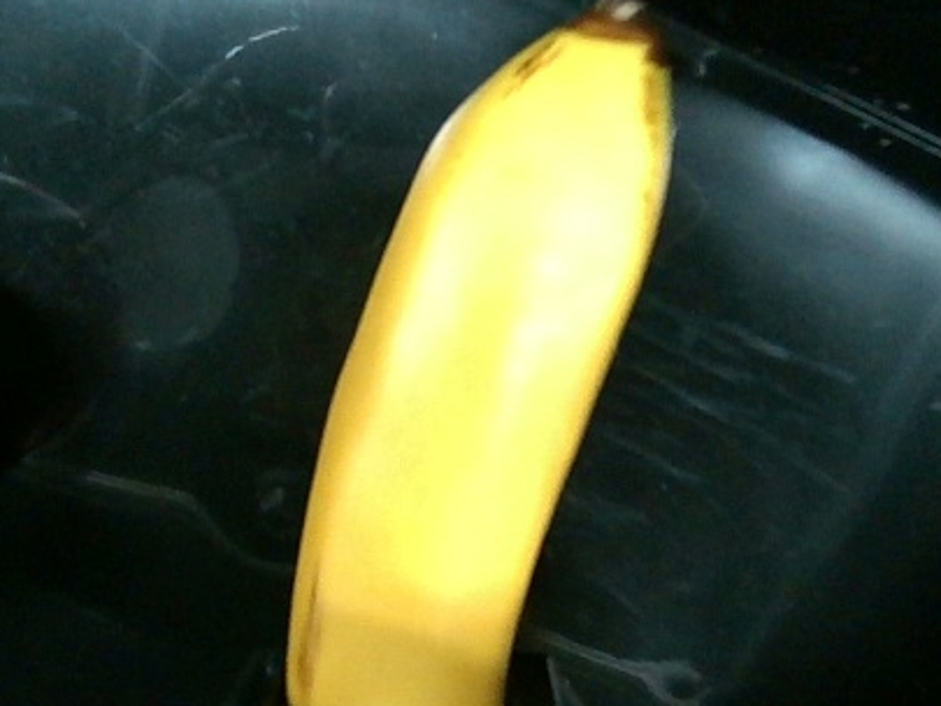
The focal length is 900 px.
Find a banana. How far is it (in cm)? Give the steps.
Pixel: (472, 523)
Opposite edges: (324, 436), (560, 489)
Span in pixels = √((560 - 324)² + (489 - 436)²) = 242 px
Actual span ≈ 3.5 cm
Depth = focal length · actual span / span in pixels = 900 · 3.5 / 242 = 13.0 cm
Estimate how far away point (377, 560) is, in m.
0.127
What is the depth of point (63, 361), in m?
0.171
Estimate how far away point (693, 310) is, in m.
0.158
